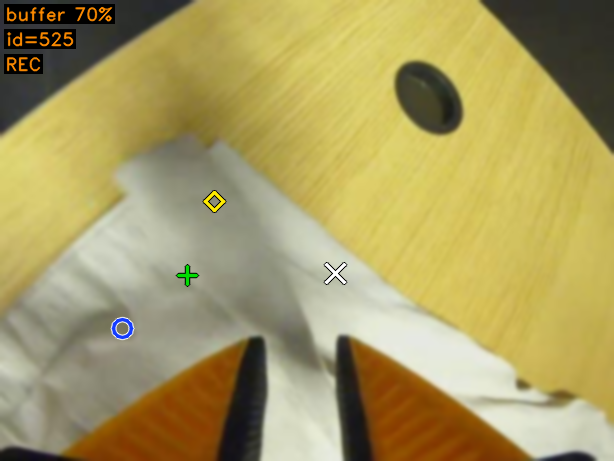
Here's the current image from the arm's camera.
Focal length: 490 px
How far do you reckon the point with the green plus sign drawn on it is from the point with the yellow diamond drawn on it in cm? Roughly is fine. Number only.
4
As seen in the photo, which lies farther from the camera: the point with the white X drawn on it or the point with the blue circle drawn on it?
point with the white X drawn on it
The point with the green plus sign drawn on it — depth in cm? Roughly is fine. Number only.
20
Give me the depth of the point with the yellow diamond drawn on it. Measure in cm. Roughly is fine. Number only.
21
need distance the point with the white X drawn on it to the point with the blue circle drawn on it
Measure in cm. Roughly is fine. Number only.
10
